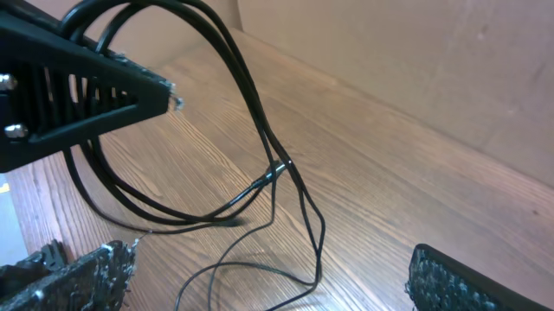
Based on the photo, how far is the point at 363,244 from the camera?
19.35 inches

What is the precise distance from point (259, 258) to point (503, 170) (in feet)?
1.657

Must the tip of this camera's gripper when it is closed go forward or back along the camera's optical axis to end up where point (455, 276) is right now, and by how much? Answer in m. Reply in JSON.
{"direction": "back", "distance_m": 0.023}

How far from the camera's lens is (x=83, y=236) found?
57.0cm

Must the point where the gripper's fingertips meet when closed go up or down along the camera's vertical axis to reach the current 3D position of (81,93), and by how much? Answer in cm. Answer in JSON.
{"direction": "up", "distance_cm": 6.2}

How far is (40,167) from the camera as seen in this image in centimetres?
70.7

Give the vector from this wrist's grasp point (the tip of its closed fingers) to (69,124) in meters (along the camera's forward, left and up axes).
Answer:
(0.034, 0.095, 0.048)

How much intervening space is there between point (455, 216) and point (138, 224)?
609mm

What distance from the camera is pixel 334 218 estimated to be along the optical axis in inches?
20.83

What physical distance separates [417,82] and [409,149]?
0.144 meters

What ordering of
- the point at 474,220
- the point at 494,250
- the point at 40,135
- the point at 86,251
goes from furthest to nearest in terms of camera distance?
the point at 86,251, the point at 474,220, the point at 494,250, the point at 40,135

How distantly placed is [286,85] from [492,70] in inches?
18.35

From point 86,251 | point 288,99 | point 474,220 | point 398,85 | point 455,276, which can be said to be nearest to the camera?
point 455,276

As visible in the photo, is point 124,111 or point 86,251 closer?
point 124,111

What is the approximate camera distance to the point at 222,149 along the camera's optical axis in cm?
66.8

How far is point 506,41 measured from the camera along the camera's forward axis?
443 millimetres

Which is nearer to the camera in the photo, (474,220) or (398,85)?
(474,220)

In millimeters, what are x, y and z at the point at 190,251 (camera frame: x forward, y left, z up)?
(521, 156, -182)

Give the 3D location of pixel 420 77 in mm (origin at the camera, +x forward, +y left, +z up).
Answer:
(590, -308, 163)

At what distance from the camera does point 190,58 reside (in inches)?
36.93

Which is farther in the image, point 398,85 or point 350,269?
point 398,85

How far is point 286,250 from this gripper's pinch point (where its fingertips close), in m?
0.430

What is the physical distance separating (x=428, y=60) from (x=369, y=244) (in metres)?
0.380

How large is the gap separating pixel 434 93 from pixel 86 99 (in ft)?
2.075

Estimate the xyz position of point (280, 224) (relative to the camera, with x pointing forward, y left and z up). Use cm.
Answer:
(53.4, -1.0, -13.3)

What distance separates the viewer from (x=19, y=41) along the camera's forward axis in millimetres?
103

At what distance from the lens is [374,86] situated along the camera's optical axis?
0.698 metres
